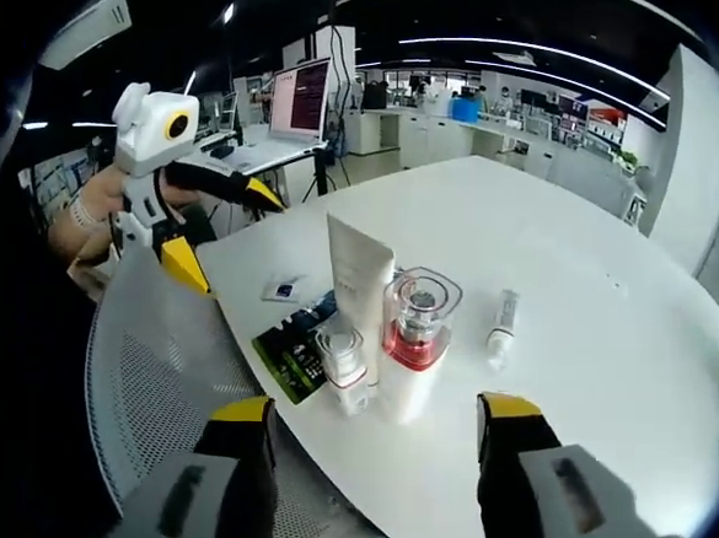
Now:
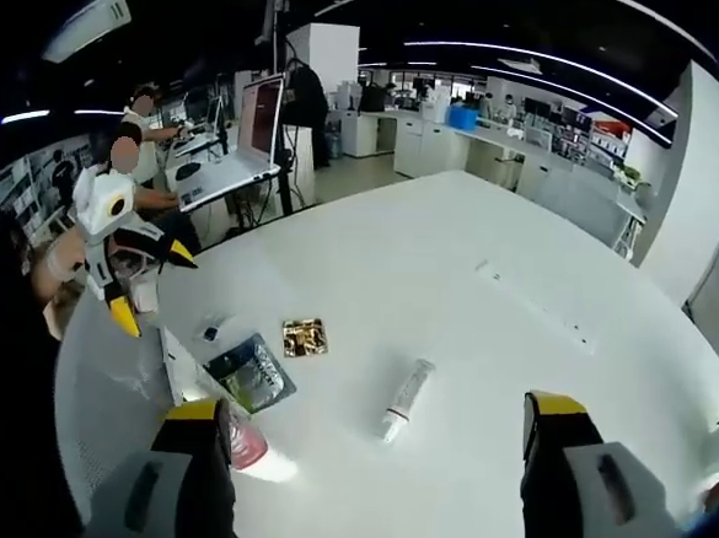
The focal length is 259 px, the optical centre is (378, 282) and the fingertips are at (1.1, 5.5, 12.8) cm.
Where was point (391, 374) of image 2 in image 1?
[481, 306]
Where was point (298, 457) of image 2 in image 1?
[407, 382]
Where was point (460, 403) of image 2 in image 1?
[543, 327]
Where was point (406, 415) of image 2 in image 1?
[511, 332]
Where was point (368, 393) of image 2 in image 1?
[466, 322]
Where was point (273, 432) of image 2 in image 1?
[376, 361]
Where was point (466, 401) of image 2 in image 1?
[547, 325]
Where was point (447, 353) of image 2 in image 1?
[519, 288]
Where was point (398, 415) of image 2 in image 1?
[506, 333]
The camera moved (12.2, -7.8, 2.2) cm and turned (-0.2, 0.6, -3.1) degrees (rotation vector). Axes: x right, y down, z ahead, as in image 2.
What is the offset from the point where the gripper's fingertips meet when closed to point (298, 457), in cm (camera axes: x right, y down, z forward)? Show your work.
Same point in image 1: (407, 382)
Lens distortion: too large to triangulate
Depth ≈ 23.4 cm
Right of the camera ≈ -9.1 cm
Down from the camera ≈ 19.8 cm
From the fingertips = (right, down, depth) - fingertips = (-9.1, 19.8, 23.4) - (1.1, 5.5, 12.8) = (-10.2, 14.3, 10.6) cm
Between the fingers? no
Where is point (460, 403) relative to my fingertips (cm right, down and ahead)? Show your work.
Same point in image 1: (543, 327)
Lens distortion: too large to triangulate
Depth ≈ 29.5 cm
Right of the camera ≈ 10.5 cm
Down from the camera ≈ 15.6 cm
From the fingertips = (right, down, depth) - fingertips = (10.5, 15.6, 29.5) - (1.1, 5.5, 12.8) = (9.4, 10.1, 16.7) cm
Between the fingers? no
